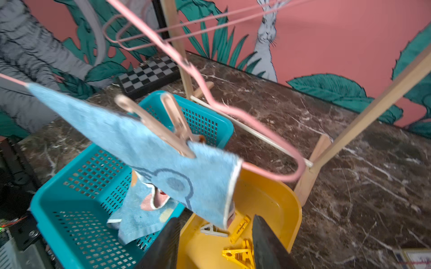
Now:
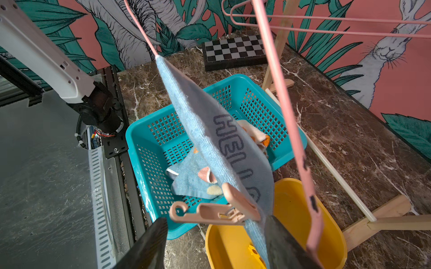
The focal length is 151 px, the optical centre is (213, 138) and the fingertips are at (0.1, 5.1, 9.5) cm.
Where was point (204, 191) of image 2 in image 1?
[158, 222]
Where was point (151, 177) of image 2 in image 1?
[89, 239]
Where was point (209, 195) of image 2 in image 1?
[164, 223]
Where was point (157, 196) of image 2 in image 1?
[103, 257]
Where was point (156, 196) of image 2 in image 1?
[99, 258]
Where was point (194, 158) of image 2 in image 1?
[134, 192]
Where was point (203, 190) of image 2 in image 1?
[156, 221]
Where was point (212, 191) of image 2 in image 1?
[166, 216]
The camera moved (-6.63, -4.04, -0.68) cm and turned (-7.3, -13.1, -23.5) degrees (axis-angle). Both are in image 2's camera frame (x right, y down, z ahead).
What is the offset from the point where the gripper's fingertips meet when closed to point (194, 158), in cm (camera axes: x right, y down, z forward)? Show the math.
Same point in image 1: (134, 192)
Lens distortion: small
Without the rotation = (134, 192) rotated by (7.3, 13.1, 23.5) degrees = (165, 143)
Parallax in x = 165 − 194 = -29 px
Pixels from centre = 165 − 213 = -48 px
Depth = (focal length × move right − pixels from centre × move ahead) / parallax = (151 × (-6.63) − (-48) × (-0.68)) / (-29) = (-1001.13 − 32.64) / (-29) = -1033.77 / (-29) = 35.6 cm
Right of the camera ≈ -4.4 cm
Down from the camera ≈ 4.4 cm
From the fingertips = (right, down, depth) − fingertips = (-4.4, 4.4, 35.6) − (0.1, 5.1, 9.5) = (-4.5, -0.7, 26.1) cm
Is that point where the fingertips would close? no
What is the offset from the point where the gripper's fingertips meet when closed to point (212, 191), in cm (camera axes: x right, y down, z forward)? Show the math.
Same point in image 1: (166, 216)
Lens distortion: small
Without the rotation = (166, 216) rotated by (7.3, 13.1, 23.5) degrees = (182, 174)
Parallax in x = 182 − 212 = -30 px
Pixels from centre = 182 − 213 = -31 px
Depth = (focal length × move right − pixels from centre × move ahead) / parallax = (151 × (-6.63) − (-31) × (-0.68)) / (-30) = (-1001.13 − 21.08) / (-30) = -1022.21 / (-30) = 34.1 cm
Right of the camera ≈ -0.1 cm
Down from the camera ≈ 11.1 cm
From the fingertips = (right, down, depth) − fingertips = (-0.1, 11.1, 34.1) − (0.1, 5.1, 9.5) = (-0.2, 6.0, 24.6) cm
Is that point where the fingertips would close? no
